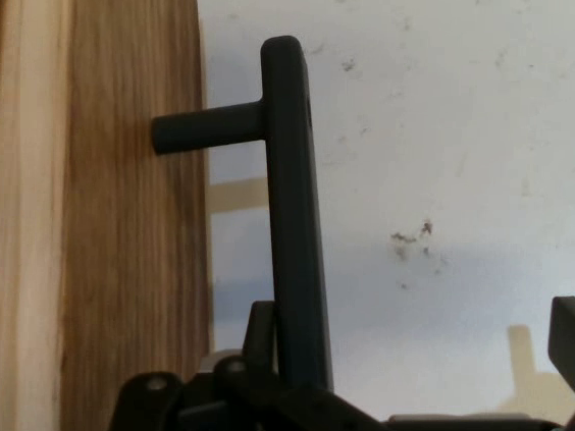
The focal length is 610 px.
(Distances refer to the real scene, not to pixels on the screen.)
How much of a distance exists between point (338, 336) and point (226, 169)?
9.1 centimetres

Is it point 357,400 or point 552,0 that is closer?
point 357,400

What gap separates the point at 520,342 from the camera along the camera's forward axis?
0.759 feet

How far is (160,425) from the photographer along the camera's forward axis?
0.109 metres

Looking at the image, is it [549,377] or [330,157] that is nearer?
[549,377]

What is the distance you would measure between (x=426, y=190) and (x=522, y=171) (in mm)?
38

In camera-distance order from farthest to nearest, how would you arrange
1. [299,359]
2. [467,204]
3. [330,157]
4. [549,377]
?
[330,157] > [467,204] > [549,377] > [299,359]

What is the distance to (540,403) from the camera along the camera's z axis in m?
0.224

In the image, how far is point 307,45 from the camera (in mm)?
289

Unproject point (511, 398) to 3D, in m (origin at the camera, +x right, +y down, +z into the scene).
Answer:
(0.082, 0.067, 0.227)

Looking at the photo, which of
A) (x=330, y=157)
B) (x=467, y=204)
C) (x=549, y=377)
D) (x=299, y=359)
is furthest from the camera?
(x=330, y=157)

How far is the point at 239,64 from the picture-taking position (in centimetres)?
29.6

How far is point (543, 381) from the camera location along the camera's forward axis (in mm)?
226

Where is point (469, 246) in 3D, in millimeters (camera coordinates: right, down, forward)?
(73, 12, 246)

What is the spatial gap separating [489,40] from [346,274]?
0.120 meters

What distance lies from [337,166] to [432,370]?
93 mm

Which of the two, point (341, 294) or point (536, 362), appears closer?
point (536, 362)

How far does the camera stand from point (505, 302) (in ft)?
0.776

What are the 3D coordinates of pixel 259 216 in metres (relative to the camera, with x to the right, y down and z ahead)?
(-0.012, 0.000, 0.272)

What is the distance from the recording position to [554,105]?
0.827 ft

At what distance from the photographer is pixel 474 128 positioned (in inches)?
10.15

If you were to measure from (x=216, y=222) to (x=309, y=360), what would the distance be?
0.121 meters

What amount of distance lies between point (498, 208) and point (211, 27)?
6.40 inches
